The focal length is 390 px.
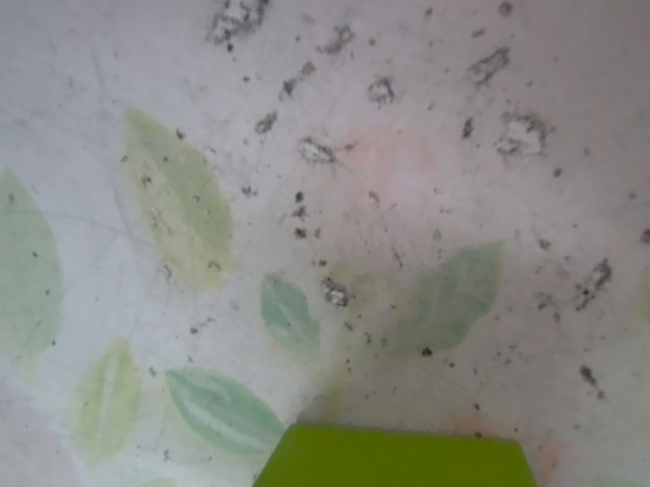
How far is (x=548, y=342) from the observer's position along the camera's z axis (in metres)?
0.087

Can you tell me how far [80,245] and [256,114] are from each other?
58mm

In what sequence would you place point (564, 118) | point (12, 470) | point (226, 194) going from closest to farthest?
point (564, 118), point (226, 194), point (12, 470)

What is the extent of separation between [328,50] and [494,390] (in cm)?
8.6

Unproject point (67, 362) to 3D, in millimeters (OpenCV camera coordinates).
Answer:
(-71, 32, 123)

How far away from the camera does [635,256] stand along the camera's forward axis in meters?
0.080

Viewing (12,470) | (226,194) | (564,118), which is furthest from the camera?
(12,470)

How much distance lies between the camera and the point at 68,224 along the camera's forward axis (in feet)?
0.387

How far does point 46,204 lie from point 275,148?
0.208ft

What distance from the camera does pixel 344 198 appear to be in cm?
9.8

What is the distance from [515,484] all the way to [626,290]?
0.162ft

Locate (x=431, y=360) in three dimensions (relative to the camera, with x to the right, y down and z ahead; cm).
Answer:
(2.7, 2.8, 9.5)

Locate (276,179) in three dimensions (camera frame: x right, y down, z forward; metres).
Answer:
(-0.011, -0.014, 0.102)

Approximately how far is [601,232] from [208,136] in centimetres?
9.6

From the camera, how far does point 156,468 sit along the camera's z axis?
0.390 feet

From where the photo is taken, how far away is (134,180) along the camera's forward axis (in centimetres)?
11.2

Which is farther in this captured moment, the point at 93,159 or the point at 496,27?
the point at 93,159

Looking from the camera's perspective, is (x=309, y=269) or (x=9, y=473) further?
(x=9, y=473)

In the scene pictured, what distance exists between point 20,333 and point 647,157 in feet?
0.549

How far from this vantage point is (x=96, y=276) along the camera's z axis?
0.386 feet

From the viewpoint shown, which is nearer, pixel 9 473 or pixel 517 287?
pixel 517 287

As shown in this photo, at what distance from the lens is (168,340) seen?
0.114 m

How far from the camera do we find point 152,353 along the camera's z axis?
0.116 metres
